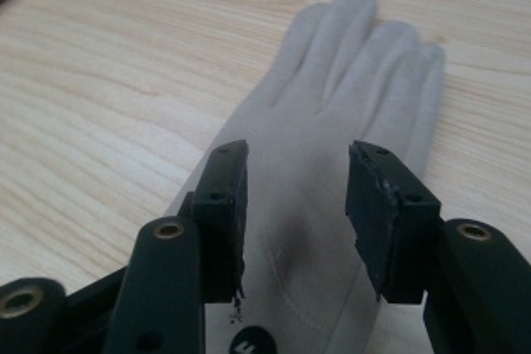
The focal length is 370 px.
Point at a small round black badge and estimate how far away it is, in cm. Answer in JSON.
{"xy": [253, 343], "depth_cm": 9.7}
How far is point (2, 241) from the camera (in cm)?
14.6
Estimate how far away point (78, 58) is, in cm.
19.8
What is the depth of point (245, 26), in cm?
20.6
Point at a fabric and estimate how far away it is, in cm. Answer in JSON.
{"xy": [351, 85], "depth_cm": 16.3}
